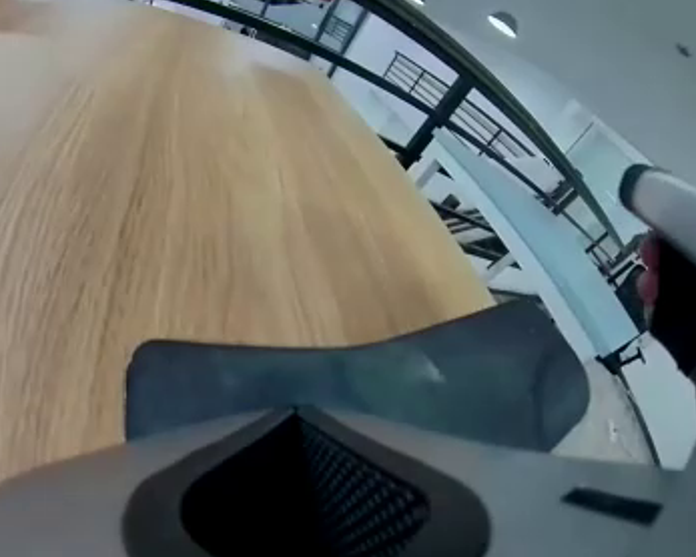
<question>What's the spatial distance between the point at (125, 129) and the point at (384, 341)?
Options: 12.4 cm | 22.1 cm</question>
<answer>22.1 cm</answer>
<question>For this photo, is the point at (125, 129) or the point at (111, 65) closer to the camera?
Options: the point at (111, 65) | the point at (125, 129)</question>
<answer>the point at (125, 129)</answer>
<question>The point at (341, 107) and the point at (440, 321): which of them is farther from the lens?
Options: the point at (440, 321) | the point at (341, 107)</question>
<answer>the point at (341, 107)</answer>
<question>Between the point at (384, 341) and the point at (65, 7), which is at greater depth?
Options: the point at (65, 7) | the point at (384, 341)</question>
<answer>the point at (65, 7)</answer>
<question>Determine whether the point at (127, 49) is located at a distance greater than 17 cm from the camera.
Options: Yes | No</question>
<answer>Yes</answer>
